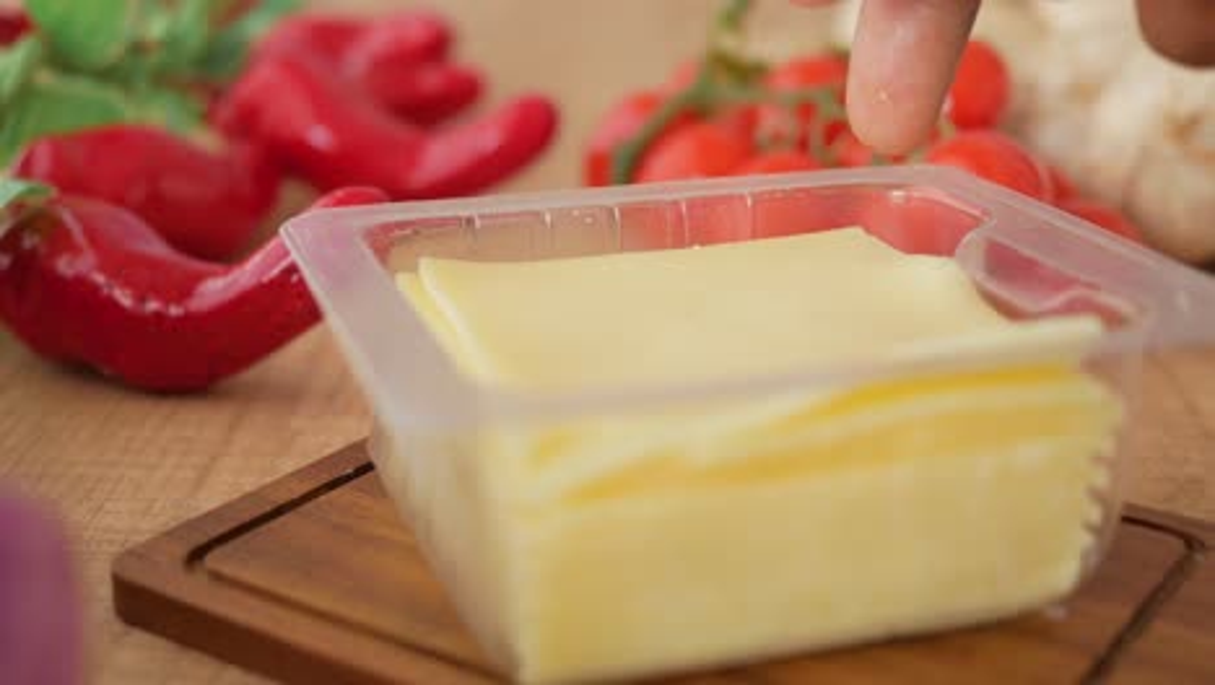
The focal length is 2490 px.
the red chili pepper at x=375, y=136 z-depth:
61.5 cm
the cheese slice at x=707, y=312 depth from viewpoint:
39.8 cm
depth offset the surface at x=343, y=146 relative to the surface at x=133, y=333:
12.2 cm
